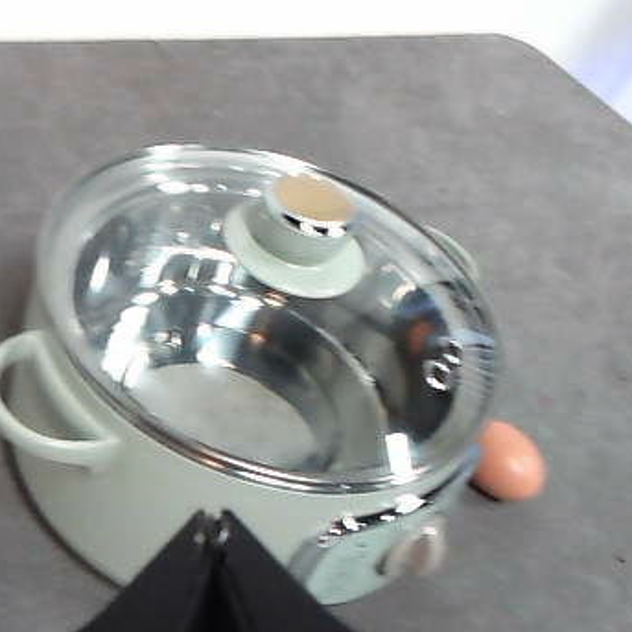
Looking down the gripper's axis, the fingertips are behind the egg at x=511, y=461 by 35.4 cm.
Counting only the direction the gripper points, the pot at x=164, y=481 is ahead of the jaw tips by 19.7 cm.
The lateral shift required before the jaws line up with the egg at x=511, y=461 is 18.6 cm to the right.
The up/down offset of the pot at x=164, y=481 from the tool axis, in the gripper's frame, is 9.5 cm down.
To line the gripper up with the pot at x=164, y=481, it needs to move 2.0 cm to the left.
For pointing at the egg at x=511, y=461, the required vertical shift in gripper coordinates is down.
